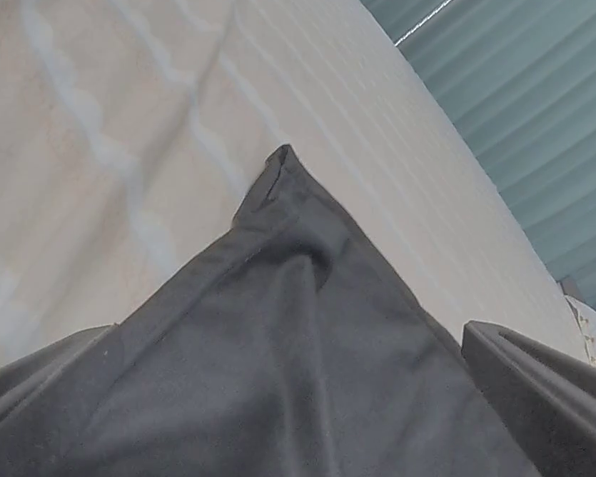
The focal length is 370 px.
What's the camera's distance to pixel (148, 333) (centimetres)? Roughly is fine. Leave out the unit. 14
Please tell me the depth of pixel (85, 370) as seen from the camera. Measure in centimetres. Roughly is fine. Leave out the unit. 8
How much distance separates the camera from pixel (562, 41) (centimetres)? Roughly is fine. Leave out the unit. 114
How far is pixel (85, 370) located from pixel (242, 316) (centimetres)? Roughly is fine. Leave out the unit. 10
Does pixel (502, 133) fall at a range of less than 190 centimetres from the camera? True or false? True.
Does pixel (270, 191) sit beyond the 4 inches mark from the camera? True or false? True.
